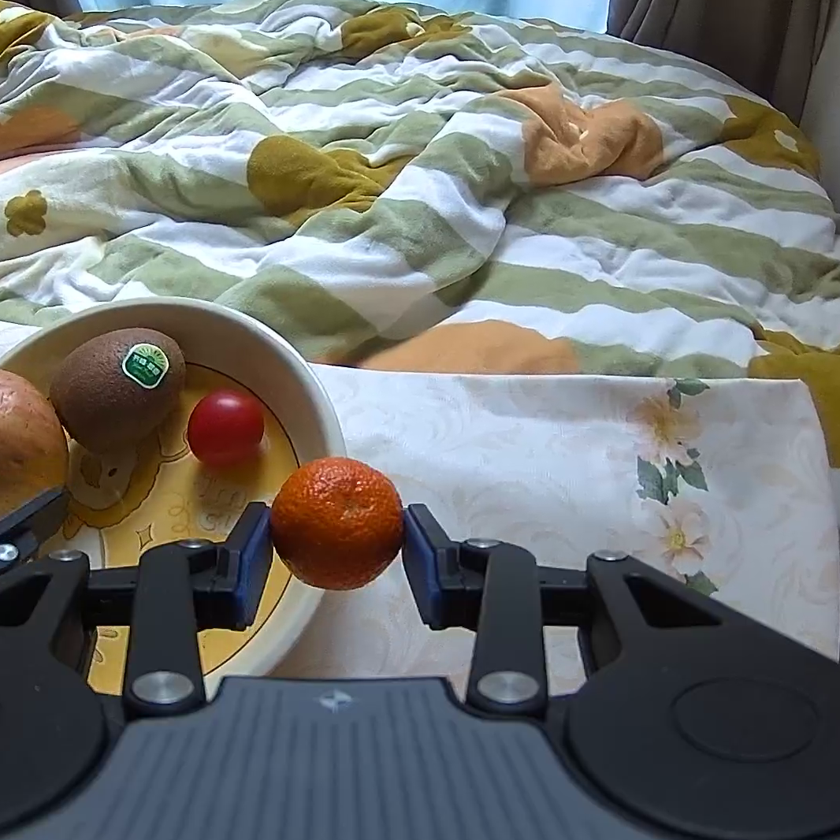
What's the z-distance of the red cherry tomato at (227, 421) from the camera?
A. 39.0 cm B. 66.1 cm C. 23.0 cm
C. 23.0 cm
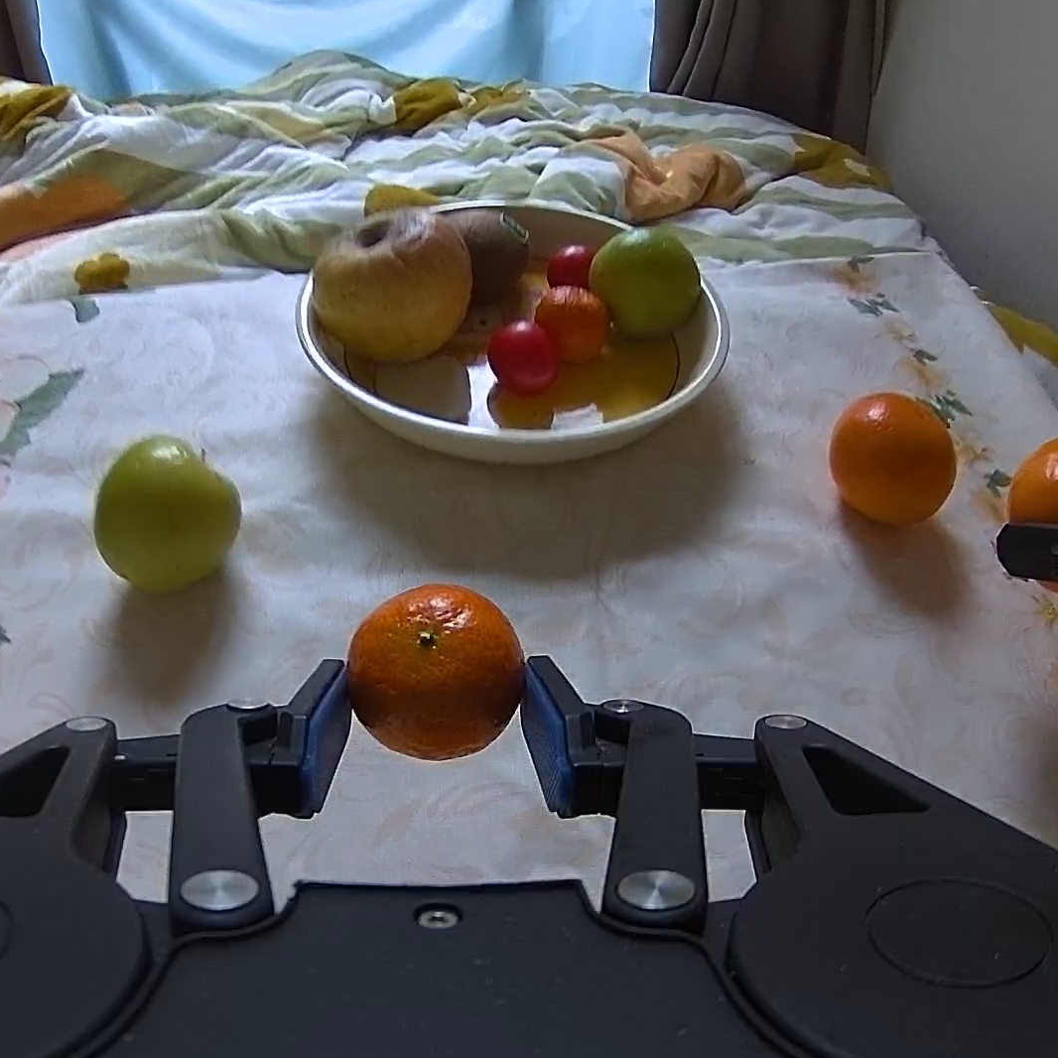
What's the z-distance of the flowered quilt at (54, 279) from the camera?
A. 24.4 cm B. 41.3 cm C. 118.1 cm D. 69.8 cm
D. 69.8 cm
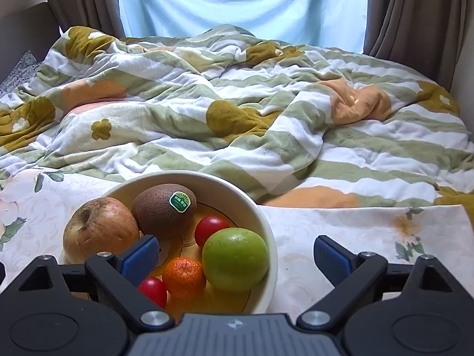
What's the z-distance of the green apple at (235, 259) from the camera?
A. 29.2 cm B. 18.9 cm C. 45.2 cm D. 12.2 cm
B. 18.9 cm
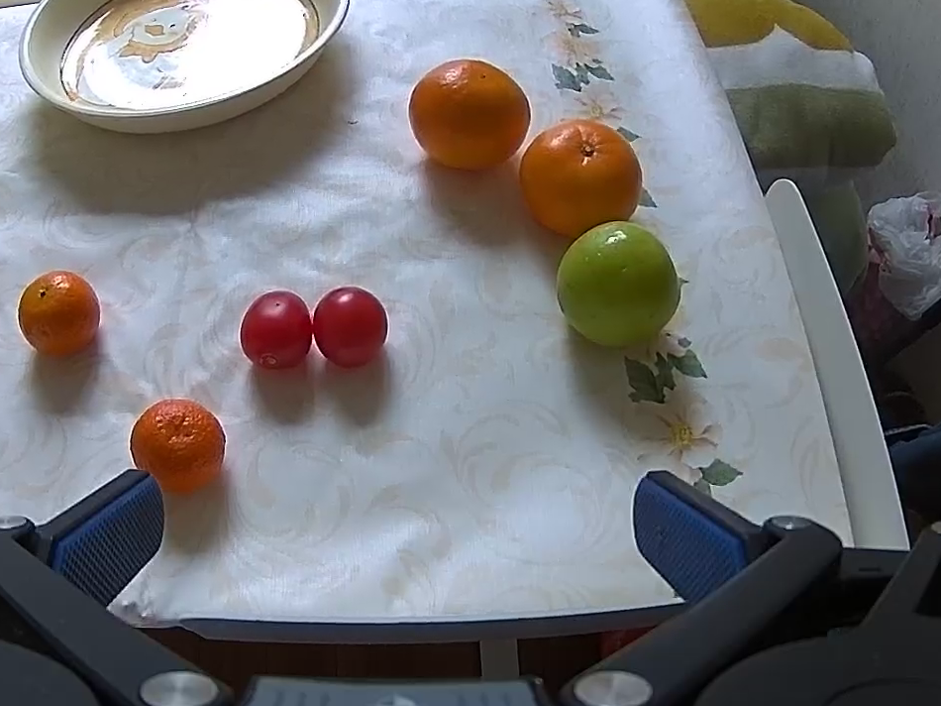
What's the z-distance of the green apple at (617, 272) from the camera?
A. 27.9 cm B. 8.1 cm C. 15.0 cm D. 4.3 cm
A. 27.9 cm
